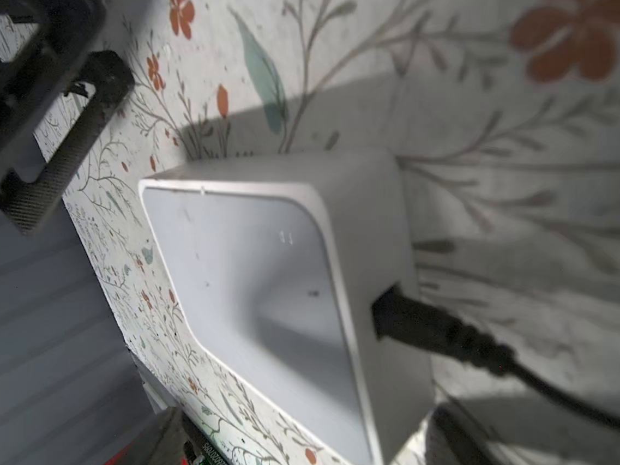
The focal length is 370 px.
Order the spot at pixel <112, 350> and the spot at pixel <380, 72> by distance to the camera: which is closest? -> the spot at pixel <380, 72>
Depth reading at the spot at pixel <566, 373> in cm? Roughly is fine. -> 7 centimeters
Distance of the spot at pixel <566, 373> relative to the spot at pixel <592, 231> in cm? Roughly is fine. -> 3 centimeters
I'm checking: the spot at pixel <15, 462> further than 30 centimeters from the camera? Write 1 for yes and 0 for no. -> 1
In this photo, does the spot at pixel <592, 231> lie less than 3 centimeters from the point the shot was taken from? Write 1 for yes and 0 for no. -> 0
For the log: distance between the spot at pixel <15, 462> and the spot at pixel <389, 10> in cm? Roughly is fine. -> 67 centimeters
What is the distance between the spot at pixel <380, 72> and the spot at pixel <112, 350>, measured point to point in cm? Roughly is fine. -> 61 centimeters
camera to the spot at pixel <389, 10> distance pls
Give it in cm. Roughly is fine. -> 6 centimeters
